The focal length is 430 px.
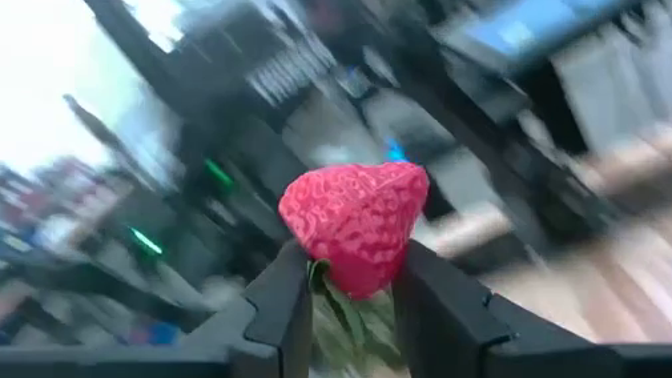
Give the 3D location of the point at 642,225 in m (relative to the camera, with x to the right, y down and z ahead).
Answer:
(0.418, 0.050, 0.614)

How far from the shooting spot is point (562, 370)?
0.04 m

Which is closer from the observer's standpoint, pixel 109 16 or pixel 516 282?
pixel 109 16

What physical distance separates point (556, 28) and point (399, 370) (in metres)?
0.78

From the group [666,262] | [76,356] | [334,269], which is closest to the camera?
[76,356]

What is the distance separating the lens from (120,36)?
538 millimetres

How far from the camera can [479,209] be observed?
2.732ft

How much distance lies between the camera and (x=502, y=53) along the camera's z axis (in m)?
1.00

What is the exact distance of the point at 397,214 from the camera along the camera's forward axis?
97 millimetres

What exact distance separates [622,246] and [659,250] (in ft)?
0.14

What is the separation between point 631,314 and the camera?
527 millimetres

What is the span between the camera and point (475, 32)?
1.22 m

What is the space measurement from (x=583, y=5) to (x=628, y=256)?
0.62m

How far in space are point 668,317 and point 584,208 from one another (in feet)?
0.63

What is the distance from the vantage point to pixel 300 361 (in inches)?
2.98

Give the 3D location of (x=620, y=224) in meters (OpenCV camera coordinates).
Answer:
(0.402, 0.050, 0.633)

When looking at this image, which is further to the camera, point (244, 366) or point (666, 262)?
point (666, 262)

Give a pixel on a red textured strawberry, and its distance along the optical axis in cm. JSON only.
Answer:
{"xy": [354, 224], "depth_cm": 9.4}
